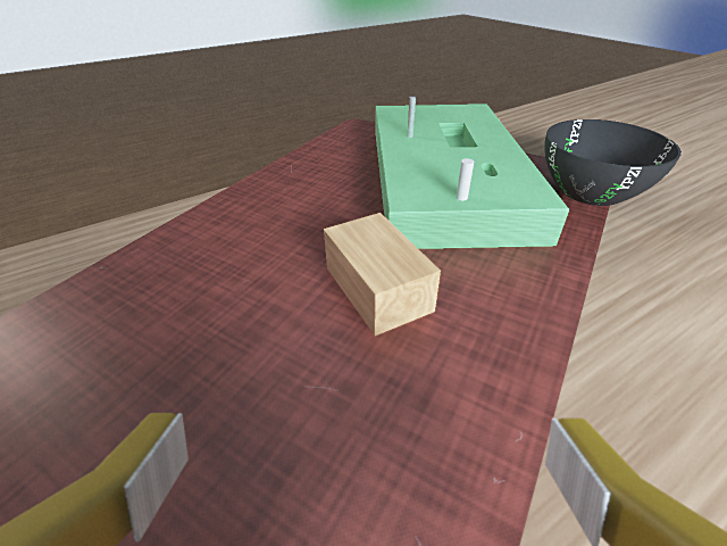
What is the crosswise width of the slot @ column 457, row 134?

2.3 cm

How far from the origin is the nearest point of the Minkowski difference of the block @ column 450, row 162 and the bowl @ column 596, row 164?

1.3 cm

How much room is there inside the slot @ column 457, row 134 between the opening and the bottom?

1.2 cm

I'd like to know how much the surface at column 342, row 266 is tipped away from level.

90°

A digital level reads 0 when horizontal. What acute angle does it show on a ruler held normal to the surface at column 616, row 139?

17°

